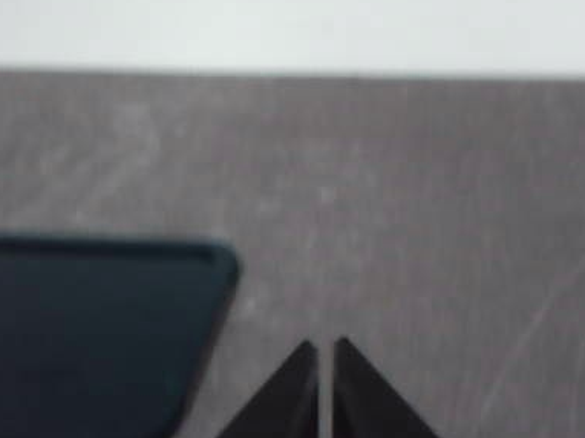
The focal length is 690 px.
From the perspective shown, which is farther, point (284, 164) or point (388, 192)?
point (284, 164)

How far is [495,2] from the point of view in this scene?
65.1 cm

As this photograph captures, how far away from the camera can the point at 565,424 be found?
290 millimetres

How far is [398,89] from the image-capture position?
0.67 metres

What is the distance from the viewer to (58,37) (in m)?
0.73

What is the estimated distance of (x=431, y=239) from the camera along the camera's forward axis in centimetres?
42.3

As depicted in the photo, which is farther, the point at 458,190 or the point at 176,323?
the point at 458,190

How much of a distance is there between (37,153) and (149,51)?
0.710 feet

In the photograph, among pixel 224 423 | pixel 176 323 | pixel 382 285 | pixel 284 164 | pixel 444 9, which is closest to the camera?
pixel 224 423

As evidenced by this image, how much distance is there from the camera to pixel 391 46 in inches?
26.95

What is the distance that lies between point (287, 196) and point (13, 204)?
18.5 cm

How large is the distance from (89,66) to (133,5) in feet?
0.28

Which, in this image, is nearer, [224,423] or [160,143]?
[224,423]

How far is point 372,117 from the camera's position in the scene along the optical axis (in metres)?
0.60

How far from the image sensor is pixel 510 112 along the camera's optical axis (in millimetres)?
605

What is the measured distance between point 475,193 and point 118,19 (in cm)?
43.0

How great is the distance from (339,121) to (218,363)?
12.38 inches

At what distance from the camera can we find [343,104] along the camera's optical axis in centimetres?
63.0

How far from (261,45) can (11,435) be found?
1.626 feet

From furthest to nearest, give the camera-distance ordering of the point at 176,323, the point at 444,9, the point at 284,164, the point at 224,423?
the point at 444,9 → the point at 284,164 → the point at 176,323 → the point at 224,423

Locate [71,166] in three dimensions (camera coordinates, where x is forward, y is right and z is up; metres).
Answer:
(0.531, -0.167, 0.040)

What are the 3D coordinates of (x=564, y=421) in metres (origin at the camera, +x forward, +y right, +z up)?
(0.291, 0.115, -0.086)

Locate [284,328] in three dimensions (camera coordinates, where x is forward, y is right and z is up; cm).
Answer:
(35.3, -0.4, -5.6)
